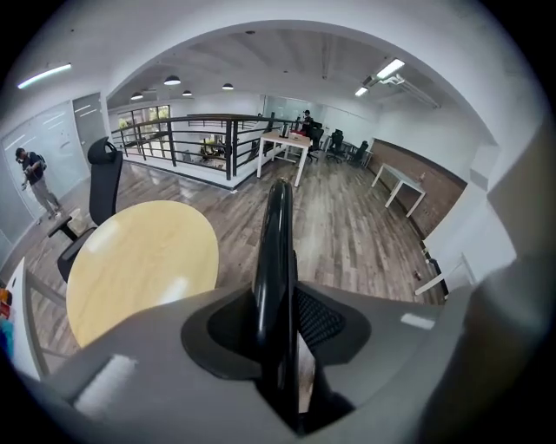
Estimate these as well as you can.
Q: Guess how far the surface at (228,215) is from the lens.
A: Depth: 1.485 m.
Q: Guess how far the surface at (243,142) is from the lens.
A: Depth: 1.873 m.
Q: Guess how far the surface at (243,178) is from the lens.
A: Depth: 2.055 m.
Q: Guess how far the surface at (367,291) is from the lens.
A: Depth: 1.017 m.
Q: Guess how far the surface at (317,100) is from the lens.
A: Depth: 4.354 m.
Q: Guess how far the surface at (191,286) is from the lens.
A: Depth: 0.265 m.
